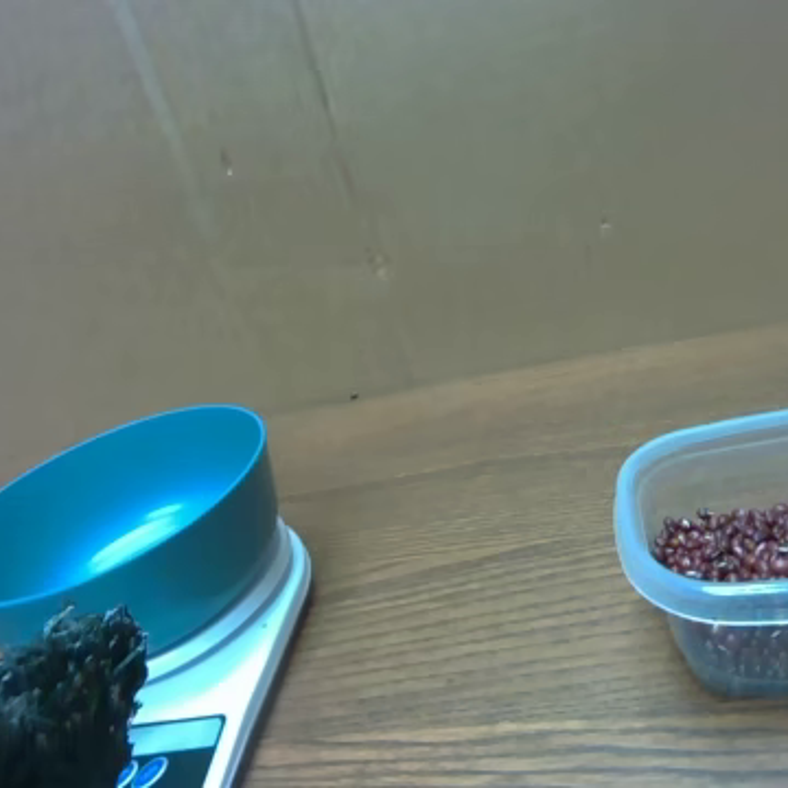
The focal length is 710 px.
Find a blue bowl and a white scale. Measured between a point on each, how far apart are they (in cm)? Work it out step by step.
Blue bowl: at (132, 524), depth ~ 43.2 cm
White scale: at (209, 686), depth ~ 33.4 cm
Offset in the image plane ~ 10.4 cm
Depth offset = 43.2 - 33.4 = 9.8 cm
Straight-line distance = sqrt(offset in the image plane**2 + depth offset**2) = sqrt(10.4**2 + 9.8**2) = 14.3 cm
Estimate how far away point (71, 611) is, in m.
0.290
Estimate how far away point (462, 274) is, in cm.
59.7
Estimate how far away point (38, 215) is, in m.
0.607
